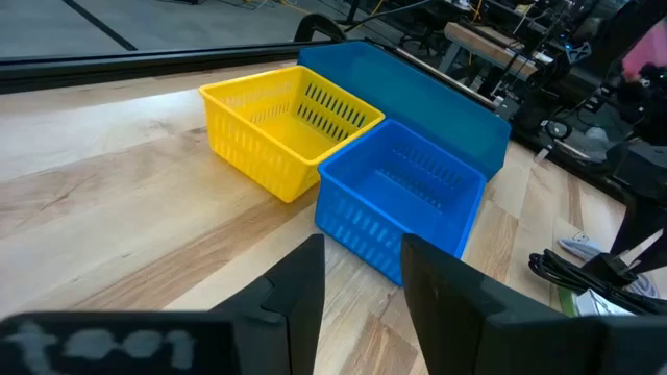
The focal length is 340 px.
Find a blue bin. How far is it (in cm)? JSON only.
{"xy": [399, 189], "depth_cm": 35.6}
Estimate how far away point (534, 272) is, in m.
0.34
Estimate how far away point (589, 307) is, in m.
0.27
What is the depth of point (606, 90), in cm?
55.9
